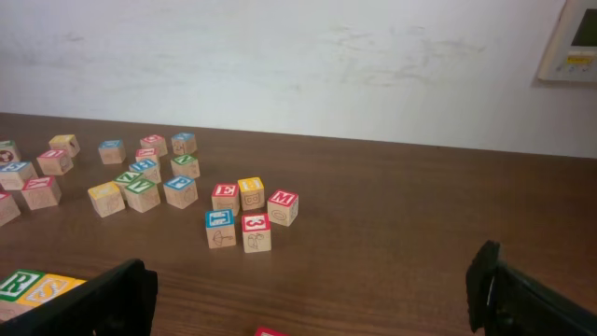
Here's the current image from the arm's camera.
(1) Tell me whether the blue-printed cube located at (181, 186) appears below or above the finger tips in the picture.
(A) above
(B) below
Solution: A
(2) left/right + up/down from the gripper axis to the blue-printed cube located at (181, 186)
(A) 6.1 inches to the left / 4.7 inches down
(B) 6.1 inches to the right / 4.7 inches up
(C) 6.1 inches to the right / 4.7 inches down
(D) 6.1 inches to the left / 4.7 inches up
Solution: A
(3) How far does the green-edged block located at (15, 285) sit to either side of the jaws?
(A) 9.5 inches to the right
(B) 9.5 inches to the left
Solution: B
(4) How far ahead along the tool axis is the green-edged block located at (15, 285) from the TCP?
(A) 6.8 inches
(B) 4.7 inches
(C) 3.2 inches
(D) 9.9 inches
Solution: B
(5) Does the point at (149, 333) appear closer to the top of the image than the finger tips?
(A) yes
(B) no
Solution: B
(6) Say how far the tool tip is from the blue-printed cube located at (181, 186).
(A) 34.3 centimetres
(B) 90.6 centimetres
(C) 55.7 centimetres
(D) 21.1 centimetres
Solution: A
